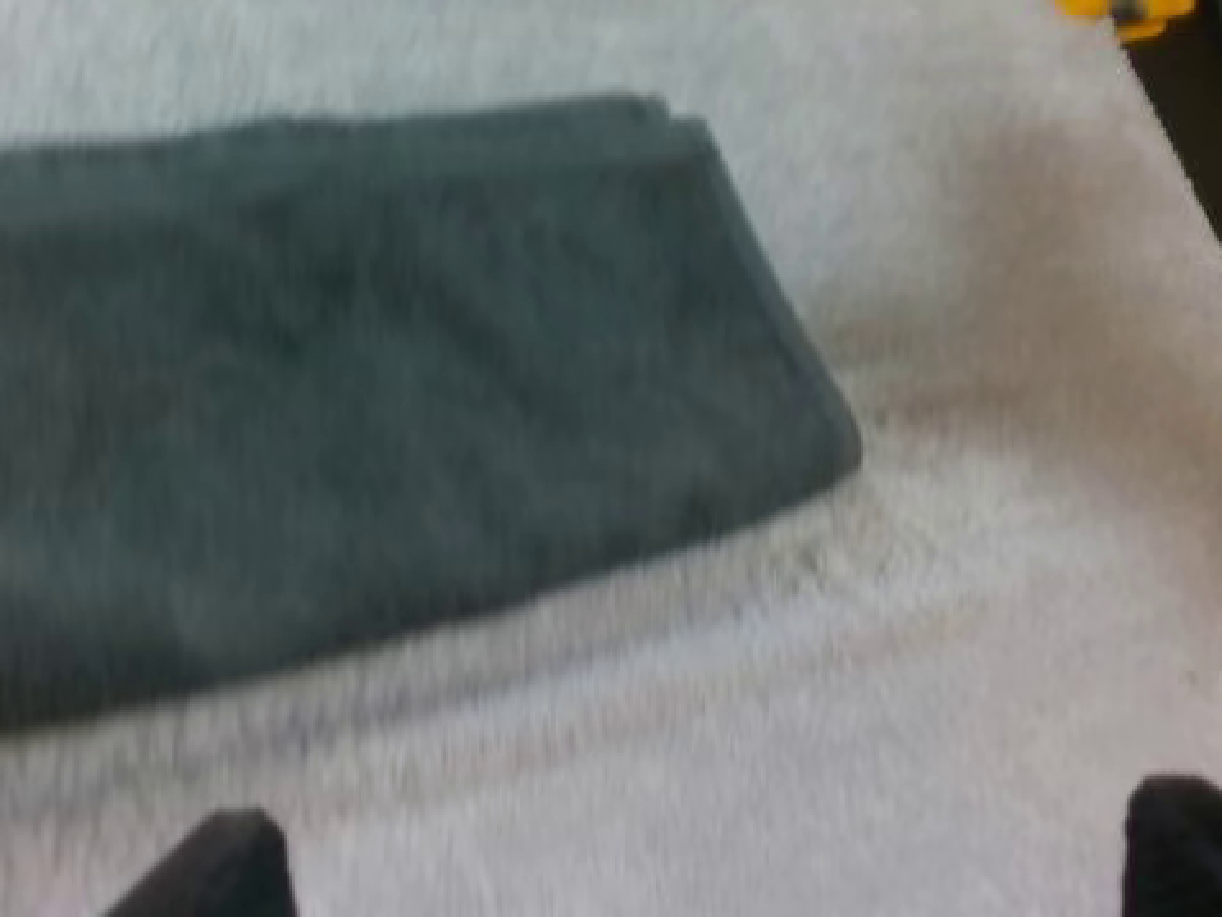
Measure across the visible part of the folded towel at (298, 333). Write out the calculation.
True span ~ 11.3 cm
Edge pixels: (267, 125), (347, 651)
Apparent span = sqrt((347 - 267)**2 + (651 - 125)**2) = 532 px
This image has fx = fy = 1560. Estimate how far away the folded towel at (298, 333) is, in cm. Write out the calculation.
Distance from the camera = focal length * true span / apparent span = 1560 * 11.3 / 532 = 33.1 cm
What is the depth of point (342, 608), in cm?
30.8
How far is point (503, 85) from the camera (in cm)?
38.2
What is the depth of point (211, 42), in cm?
33.6
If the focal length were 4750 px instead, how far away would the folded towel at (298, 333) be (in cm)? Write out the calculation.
Distance from the camera = focal length * true span / apparent span = 4750 * 11.3 / 532 = 100.9 cm
